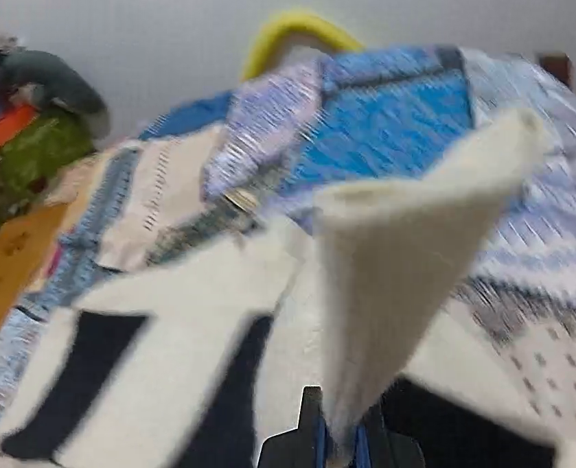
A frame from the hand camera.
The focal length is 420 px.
From the camera, the sweater seen at <180, 366> is more distant than pixel <408, 391> by 3.4 centimetres.
distance from pixel <387, 31> to the sweater seen at <180, 366> is roughly 134.6 centimetres
Between pixel <387, 31> and pixel <158, 375>, the greater distance from the camera belongs to pixel <387, 31>.
Pixel <428, 350> is at a depth of 24.5 centimetres.
From where the picture was taken, pixel <218, 9> is about 132.9 centimetres away.
The z-distance from the camera to pixel <20, 204> is 145.0 centimetres.
The scene depth at pixel <140, 209> is 66.0 centimetres.
